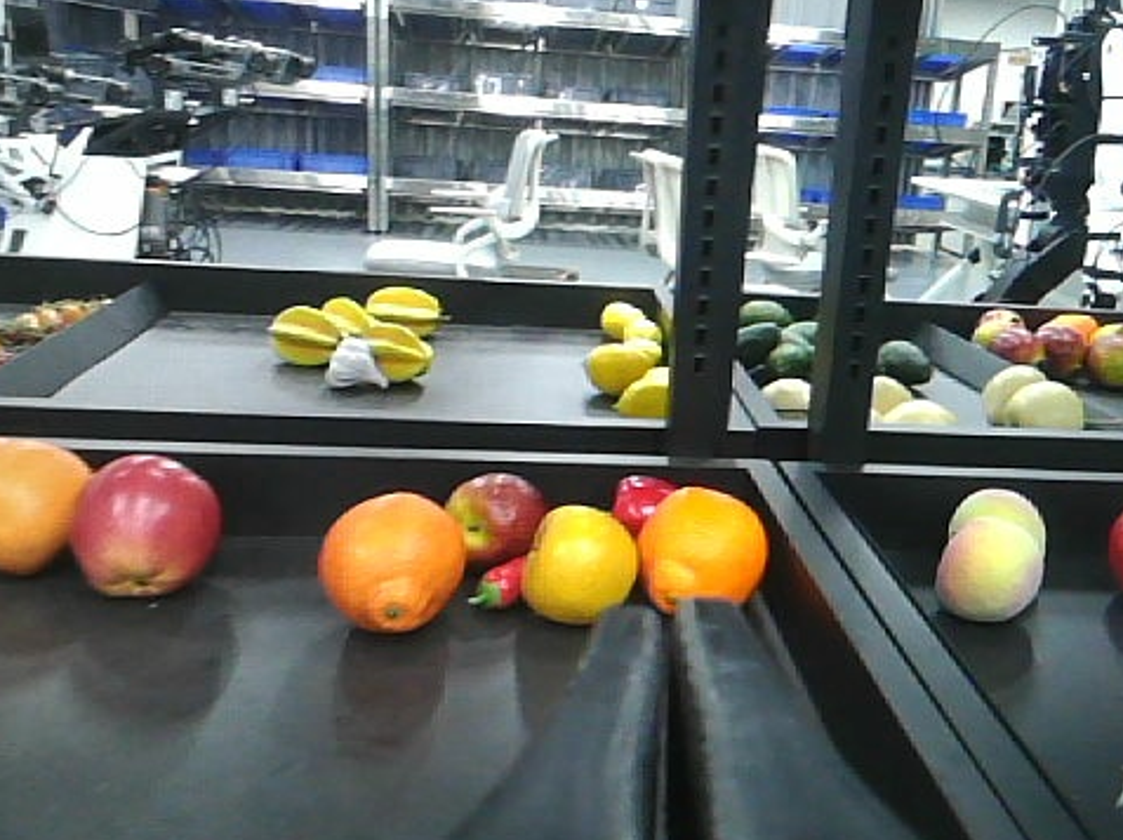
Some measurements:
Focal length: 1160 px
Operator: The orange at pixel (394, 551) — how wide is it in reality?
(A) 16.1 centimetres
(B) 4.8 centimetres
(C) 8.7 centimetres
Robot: C
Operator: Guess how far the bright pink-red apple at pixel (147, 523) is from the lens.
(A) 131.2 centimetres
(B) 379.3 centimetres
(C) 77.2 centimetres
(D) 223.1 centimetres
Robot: C
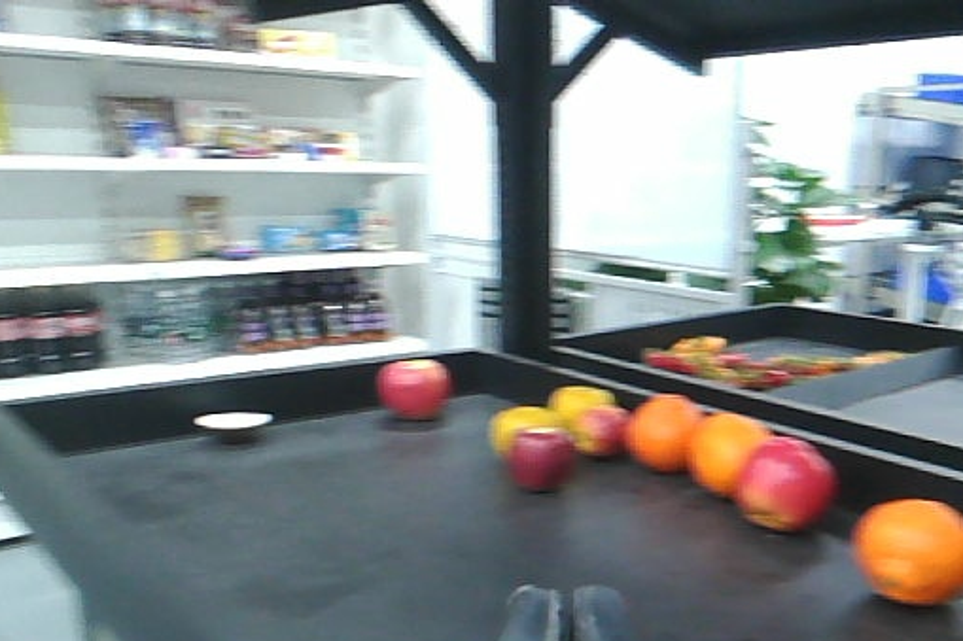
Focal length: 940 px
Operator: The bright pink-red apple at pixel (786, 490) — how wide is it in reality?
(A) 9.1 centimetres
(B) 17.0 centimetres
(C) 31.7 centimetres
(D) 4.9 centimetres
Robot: A
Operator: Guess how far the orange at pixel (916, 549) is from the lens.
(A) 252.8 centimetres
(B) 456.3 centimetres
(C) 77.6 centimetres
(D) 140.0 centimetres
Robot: C
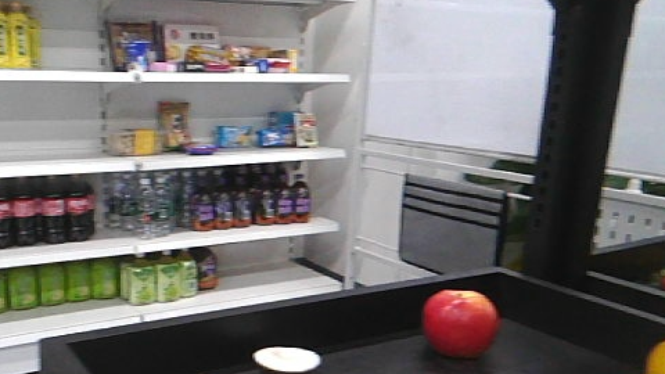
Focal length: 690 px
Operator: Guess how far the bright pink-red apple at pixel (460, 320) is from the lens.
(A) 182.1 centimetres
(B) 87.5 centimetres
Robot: B
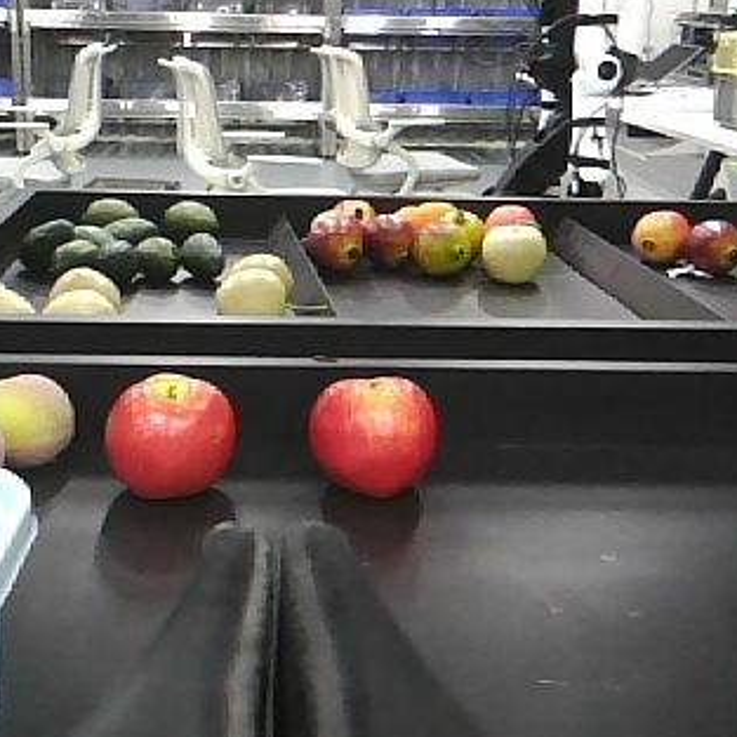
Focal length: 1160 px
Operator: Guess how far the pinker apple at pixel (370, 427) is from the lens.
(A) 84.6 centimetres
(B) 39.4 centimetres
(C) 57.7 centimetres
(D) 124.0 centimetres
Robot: A
